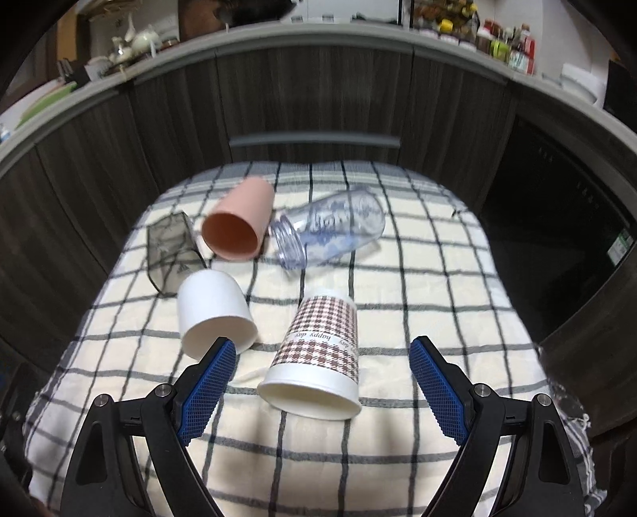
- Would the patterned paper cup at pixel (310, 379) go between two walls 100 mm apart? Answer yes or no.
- yes
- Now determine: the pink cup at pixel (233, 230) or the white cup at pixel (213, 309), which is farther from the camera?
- the pink cup
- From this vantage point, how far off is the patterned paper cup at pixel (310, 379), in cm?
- 13.5 cm
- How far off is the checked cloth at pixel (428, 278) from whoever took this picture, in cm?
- 27.5 cm
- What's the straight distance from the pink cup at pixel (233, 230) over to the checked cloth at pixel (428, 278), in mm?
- 244 mm
